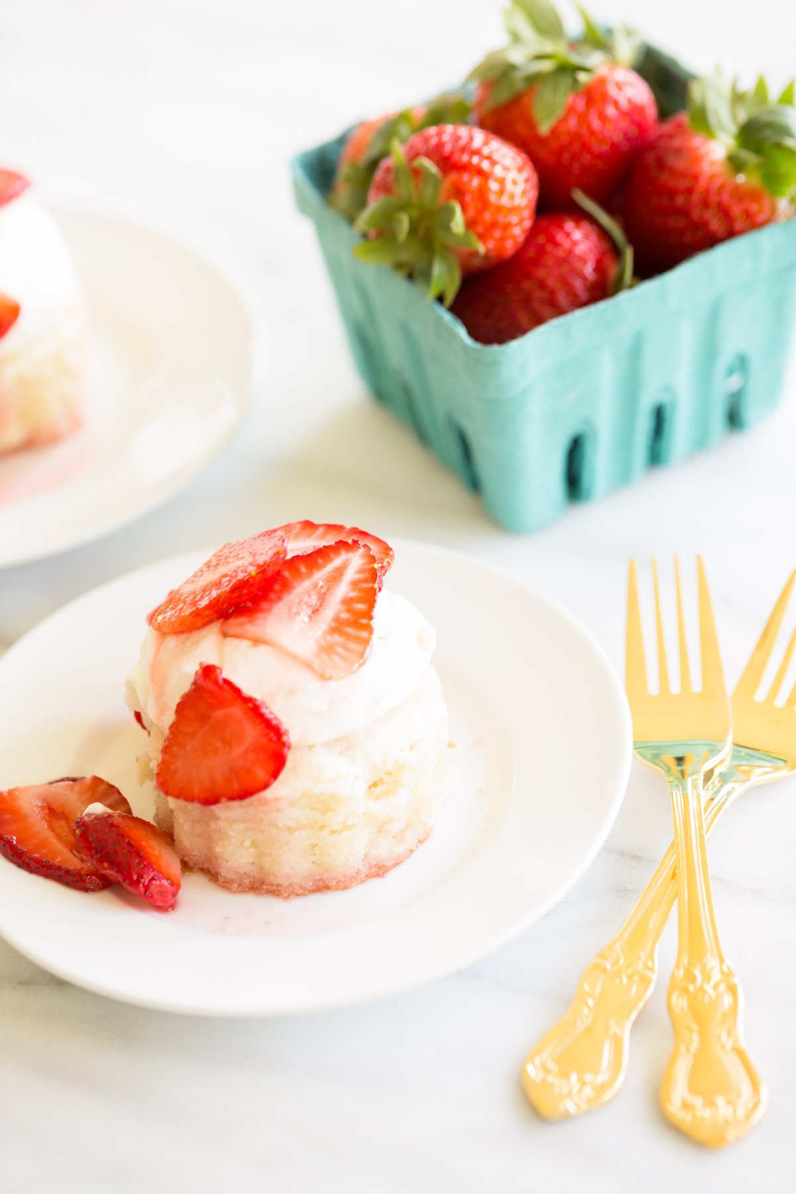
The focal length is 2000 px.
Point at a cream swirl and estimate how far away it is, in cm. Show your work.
Position in the image: (291, 676)
Edge pixels: (127, 683), (425, 668)
Size in pixels = sqrt((425 - 127)^2 + (683 - 668)^2) = 298 px
Real size: about 6.8 cm
Distance = focal length * real size / size in pixels = 2000 * 6.8 / 298 = 45.6 cm
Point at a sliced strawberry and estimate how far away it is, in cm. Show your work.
Position in the image: (318, 609)
Edge pixels: (222, 633), (377, 577)
Size in pixels = sqrt((377 - 222)^2 + (633 - 577)^2) = 165 px
Real size: about 3.8 cm
Distance = focal length * real size / size in pixels = 2000 * 3.8 / 165 = 46.1 cm
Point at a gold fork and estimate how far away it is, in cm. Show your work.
Position in the image: (633, 950)
Edge pixels: (556, 1118), (790, 578)
Size in pixels = sqrt((790 - 556)^2 + (1118 - 578)^2) = 589 px
Real size: about 12.7 cm
Distance = focal length * real size / size in pixels = 2000 * 12.7 / 589 = 43.1 cm
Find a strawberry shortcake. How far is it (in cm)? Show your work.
Position in the image: (291, 712)
Edge pixels: (280, 529), (302, 895)
Size in pixels = sqrt((302 - 280)^2 + (895 - 529)^2) = 367 px
Real size: about 8.4 cm
Distance = focal length * real size / size in pixels = 2000 * 8.4 / 367 = 45.8 cm
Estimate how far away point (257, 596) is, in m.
0.459
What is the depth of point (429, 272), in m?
0.545
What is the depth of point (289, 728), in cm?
44.8
